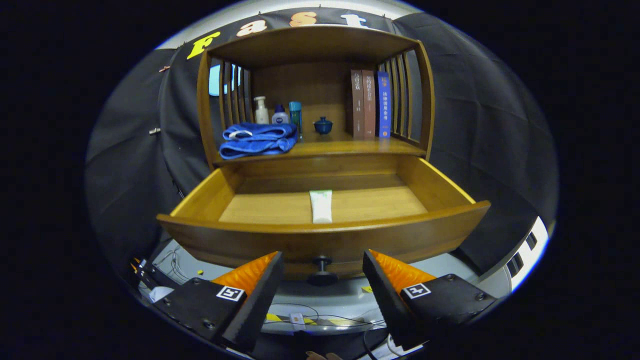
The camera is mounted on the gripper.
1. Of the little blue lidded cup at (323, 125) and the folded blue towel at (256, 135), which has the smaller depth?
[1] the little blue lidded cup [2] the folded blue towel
2
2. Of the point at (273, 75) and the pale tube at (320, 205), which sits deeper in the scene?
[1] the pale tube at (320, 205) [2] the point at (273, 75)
2
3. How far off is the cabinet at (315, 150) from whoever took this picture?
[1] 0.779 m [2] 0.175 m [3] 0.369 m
3
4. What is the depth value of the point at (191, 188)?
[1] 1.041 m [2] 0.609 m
1
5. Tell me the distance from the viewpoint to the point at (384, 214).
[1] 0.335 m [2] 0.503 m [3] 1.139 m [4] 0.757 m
1
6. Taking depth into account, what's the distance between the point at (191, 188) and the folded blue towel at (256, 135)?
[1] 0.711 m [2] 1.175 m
2
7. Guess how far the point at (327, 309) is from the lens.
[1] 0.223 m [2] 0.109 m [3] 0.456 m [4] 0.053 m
1
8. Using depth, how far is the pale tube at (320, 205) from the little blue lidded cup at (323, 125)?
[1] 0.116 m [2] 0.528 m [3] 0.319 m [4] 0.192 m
3
